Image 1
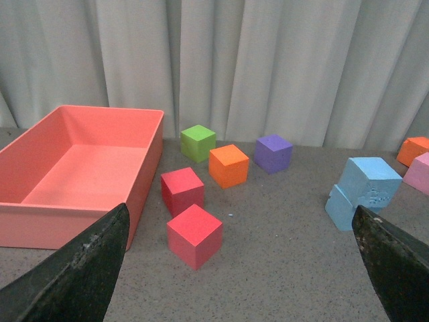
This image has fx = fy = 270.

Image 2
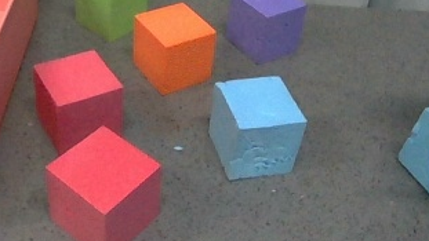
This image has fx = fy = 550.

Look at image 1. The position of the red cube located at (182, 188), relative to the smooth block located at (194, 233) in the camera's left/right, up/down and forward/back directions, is 2.6 cm left, 5.6 cm up and 8.0 cm forward.
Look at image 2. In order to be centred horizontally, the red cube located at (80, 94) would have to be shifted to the right.
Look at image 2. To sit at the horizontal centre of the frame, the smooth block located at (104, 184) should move right.
